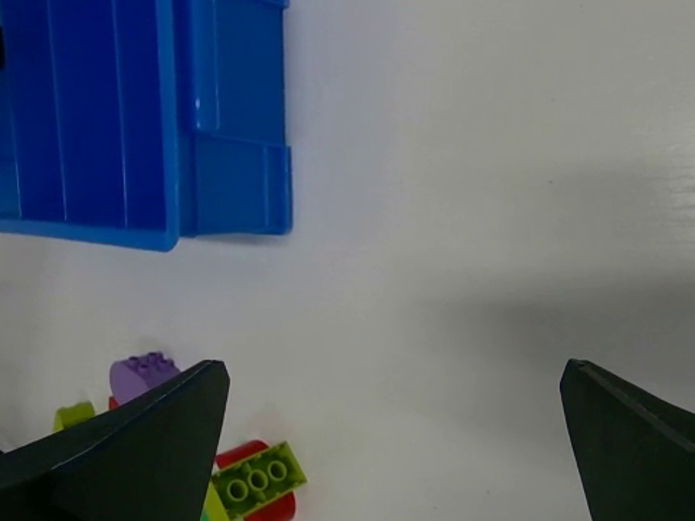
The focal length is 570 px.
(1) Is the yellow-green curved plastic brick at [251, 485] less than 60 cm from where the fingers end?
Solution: yes
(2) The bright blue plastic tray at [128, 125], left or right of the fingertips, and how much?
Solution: 16.6 cm left
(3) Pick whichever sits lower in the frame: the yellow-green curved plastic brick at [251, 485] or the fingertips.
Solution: the yellow-green curved plastic brick at [251, 485]
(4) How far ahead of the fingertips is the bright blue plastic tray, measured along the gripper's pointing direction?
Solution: 22.8 cm
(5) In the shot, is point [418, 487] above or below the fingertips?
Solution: below
